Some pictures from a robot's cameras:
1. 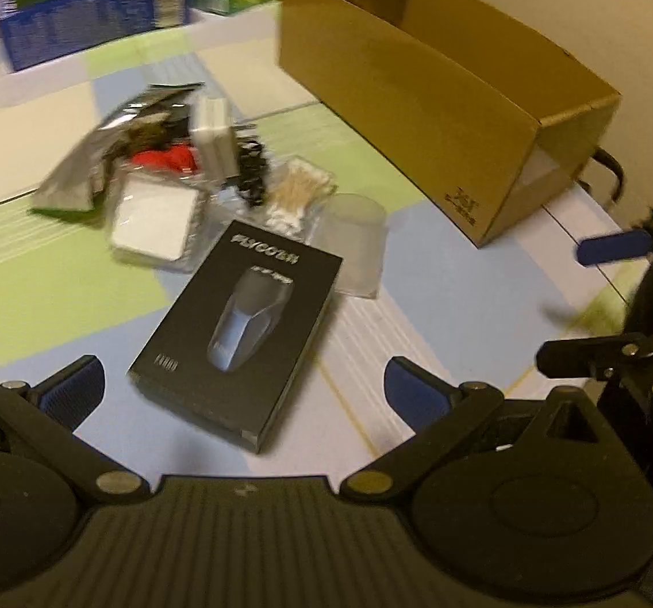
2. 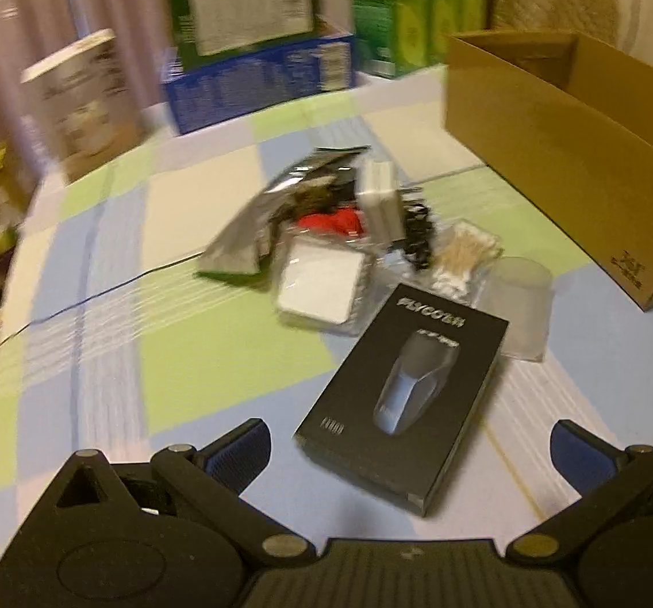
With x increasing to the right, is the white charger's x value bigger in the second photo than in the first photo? Yes.
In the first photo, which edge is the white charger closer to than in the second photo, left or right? Left.
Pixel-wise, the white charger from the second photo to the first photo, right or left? Left.
